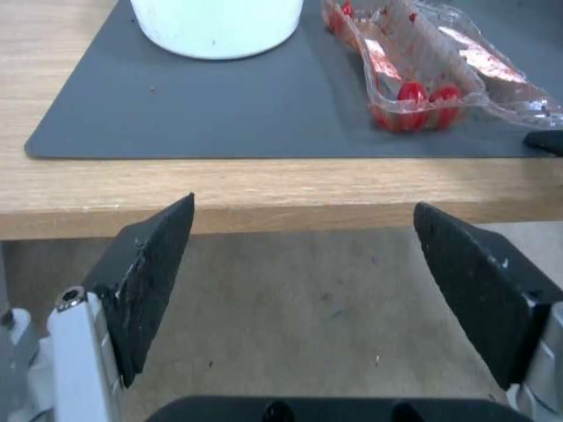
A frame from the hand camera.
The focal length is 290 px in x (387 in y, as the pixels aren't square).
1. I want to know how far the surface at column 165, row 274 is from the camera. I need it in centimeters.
Approximately 10.1 cm.
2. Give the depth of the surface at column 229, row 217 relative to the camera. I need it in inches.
Looks like 7.6 in.
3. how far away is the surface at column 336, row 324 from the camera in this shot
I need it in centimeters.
It's 90.9 cm away.
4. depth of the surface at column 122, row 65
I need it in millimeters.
Estimated at 265 mm.
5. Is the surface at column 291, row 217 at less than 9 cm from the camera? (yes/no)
No
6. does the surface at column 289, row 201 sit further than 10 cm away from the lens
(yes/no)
Yes
